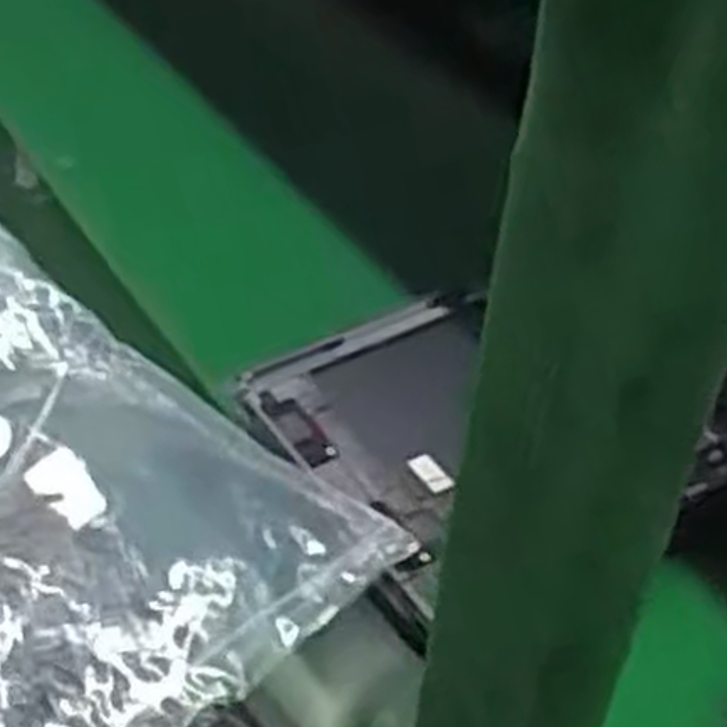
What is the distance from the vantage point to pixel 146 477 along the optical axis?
0.54 m

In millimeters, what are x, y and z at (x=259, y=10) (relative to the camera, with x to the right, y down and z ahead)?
(-107, -365, 1280)

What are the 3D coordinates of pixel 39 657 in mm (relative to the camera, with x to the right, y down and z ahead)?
(-116, 104, 458)

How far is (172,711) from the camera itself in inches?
18.08

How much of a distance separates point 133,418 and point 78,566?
90 millimetres

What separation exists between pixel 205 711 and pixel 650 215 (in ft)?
0.93

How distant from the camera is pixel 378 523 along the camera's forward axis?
1.711ft

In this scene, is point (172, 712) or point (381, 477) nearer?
point (172, 712)

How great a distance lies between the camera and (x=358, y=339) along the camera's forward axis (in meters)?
0.62

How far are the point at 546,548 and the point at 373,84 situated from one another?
1041mm

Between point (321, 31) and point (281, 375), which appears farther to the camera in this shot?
point (321, 31)

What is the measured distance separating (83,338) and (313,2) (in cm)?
71.7

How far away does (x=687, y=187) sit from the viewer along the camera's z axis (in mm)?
249

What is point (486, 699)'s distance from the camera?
372 mm

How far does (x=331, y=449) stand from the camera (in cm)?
56.8

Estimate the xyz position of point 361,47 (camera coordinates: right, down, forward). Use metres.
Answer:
(-0.002, -0.322, 1.269)

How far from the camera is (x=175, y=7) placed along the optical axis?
133.8cm

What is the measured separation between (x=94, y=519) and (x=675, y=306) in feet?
1.05

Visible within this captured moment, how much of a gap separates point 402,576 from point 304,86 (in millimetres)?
926

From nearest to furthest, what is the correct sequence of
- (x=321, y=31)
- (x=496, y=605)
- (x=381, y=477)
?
(x=496, y=605) → (x=381, y=477) → (x=321, y=31)

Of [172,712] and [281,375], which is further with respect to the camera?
[281,375]

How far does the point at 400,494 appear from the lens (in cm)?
55.5

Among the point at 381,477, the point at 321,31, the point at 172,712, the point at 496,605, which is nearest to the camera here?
the point at 496,605
